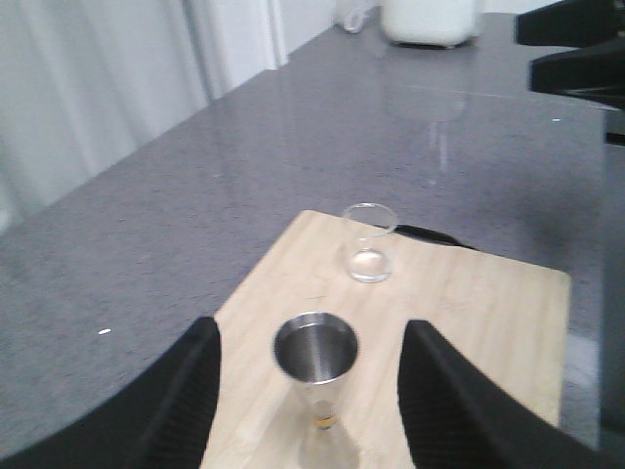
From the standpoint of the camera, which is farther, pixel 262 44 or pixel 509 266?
pixel 262 44

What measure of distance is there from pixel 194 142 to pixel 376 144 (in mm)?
282

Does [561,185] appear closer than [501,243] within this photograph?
No

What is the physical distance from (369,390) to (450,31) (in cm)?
87.5

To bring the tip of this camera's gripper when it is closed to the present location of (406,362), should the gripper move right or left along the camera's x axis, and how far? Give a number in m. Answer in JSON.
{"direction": "right", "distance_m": 0.021}

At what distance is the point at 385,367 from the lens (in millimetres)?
379

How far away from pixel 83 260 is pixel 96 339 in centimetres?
12.5

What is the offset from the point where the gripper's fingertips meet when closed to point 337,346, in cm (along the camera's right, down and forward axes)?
(1.4, 3.9, 14.7)

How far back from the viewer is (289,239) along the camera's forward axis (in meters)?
0.515

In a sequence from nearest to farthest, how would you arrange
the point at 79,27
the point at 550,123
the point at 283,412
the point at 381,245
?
the point at 283,412, the point at 381,245, the point at 79,27, the point at 550,123

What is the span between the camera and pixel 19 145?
0.603 meters

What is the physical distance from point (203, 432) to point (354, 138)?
0.666 m

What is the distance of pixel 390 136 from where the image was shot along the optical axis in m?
0.737

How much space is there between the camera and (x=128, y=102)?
72.4 centimetres

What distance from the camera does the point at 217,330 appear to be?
105 mm

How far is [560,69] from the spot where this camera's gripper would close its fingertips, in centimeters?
28.2

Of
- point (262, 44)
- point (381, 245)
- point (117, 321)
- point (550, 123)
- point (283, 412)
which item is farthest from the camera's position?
point (262, 44)

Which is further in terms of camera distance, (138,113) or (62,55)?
(138,113)

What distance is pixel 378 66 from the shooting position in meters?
0.991

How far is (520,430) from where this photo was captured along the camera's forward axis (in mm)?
73

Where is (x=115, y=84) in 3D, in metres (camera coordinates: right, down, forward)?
(-0.284, -0.187, 0.697)

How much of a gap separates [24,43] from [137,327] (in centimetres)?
37.5

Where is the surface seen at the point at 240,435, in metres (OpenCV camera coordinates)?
(-0.051, 0.155, 0.342)

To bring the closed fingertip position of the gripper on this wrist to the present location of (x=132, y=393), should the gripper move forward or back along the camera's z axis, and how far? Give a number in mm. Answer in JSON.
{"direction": "back", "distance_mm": 38}

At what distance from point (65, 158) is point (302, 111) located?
374 millimetres

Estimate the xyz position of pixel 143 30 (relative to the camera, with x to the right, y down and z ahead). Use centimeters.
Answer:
(-25.1, -27.1, 71.5)

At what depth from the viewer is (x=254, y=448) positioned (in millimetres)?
333
